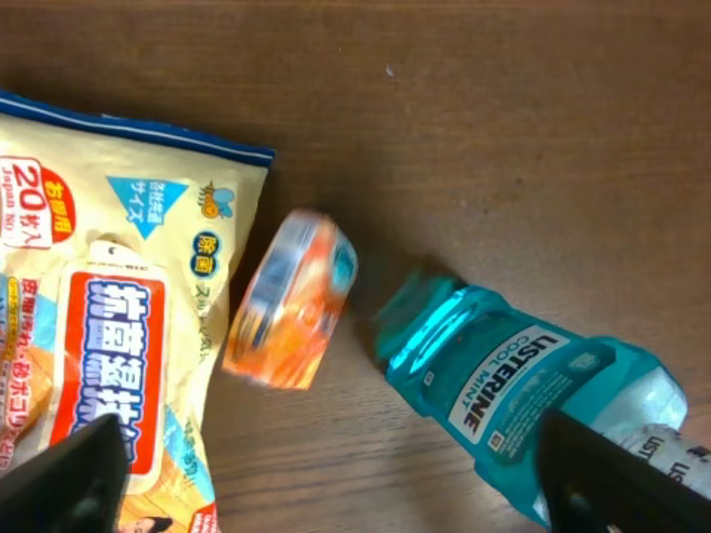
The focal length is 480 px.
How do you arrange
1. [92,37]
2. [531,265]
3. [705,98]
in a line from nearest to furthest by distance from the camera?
[92,37], [531,265], [705,98]

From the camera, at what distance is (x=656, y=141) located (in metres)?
0.316

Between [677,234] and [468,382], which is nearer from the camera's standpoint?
[468,382]

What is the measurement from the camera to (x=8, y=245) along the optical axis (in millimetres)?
196

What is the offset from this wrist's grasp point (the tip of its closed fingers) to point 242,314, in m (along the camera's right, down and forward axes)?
(-0.046, -0.012, 0.118)

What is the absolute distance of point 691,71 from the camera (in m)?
0.317

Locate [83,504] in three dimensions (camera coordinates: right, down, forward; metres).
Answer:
(-0.046, 0.040, 0.078)

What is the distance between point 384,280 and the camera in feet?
0.903

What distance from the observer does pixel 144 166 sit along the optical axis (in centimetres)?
20.5

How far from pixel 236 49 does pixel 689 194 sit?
30.4cm

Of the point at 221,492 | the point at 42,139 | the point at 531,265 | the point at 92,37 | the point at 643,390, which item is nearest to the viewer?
the point at 643,390

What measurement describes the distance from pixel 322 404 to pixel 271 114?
0.531 feet

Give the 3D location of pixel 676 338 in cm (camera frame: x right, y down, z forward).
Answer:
(22.3, 5.0, 34.2)

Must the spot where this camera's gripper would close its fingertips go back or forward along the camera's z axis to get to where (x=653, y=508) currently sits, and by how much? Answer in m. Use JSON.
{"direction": "back", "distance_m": 0.032}

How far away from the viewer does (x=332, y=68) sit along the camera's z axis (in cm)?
25.2

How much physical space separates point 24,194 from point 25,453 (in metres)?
0.108

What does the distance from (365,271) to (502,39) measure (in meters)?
0.154

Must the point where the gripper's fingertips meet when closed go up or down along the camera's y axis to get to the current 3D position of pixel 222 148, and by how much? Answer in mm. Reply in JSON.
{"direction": "up", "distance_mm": 91}

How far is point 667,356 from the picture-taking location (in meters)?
0.342

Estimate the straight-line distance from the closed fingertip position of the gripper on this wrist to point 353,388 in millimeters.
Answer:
188

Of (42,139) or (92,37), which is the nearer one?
(42,139)

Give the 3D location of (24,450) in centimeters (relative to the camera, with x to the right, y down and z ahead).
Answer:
(-13.8, 7.7, 19.2)

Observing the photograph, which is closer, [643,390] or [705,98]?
[643,390]

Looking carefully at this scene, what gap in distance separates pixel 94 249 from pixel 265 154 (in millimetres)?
93

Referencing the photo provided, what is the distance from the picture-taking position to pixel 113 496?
3.45 inches

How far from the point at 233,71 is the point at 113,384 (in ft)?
0.521

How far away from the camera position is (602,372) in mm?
169
